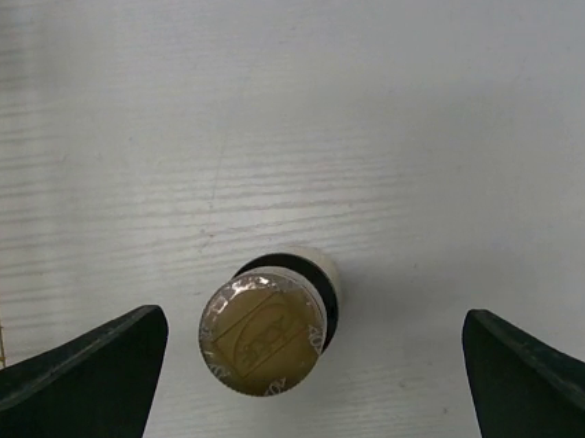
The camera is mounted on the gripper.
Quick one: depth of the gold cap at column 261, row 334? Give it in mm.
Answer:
~113 mm.
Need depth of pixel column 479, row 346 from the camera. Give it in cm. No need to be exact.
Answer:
~13 cm.
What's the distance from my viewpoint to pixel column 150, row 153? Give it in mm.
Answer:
~275 mm.
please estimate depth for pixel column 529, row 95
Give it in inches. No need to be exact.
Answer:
~10 in.
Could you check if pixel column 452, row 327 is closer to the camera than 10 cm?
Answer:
No.
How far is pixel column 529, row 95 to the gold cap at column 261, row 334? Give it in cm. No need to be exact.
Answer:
~22 cm.
